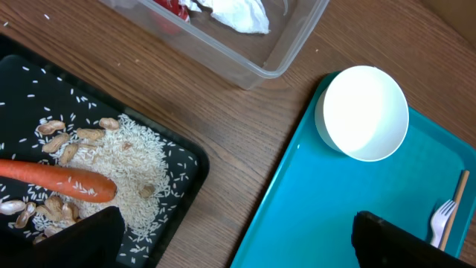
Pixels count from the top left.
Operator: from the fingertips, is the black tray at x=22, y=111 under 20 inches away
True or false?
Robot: True.
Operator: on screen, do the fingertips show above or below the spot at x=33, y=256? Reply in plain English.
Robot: The fingertips appear above the spot at x=33, y=256 in the image.
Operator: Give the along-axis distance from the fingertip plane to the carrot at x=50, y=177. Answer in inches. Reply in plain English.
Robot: To be level with the carrot at x=50, y=177, the gripper must still advance 5.3 inches.
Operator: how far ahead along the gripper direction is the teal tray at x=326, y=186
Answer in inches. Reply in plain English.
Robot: Moving straight along its axis, the tool tip reaches the level of the teal tray at x=326, y=186 after 7.8 inches.
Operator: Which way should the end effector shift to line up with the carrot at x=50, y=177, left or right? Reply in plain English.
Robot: In the photo, the carrot at x=50, y=177 is found to the left of the gripper.
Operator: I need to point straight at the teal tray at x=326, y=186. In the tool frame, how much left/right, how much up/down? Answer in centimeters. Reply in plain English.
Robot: To line the gripper up with the teal tray at x=326, y=186 in its own frame, it should move 12.0 centimeters to the right and 13.8 centimeters down.
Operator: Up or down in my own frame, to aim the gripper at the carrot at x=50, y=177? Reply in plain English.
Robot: In the end effector's frame, the vertical direction toward the carrot at x=50, y=177 is down.
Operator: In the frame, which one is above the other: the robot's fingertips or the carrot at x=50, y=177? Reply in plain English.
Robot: The carrot at x=50, y=177 appears above the robot's fingertips in the frame.
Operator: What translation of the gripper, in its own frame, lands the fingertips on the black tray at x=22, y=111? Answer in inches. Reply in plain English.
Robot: The TCP reaches the black tray at x=22, y=111 after a tool-frame translation of 9.5 inches to the left, 0.8 inches down and 7.1 inches forward.
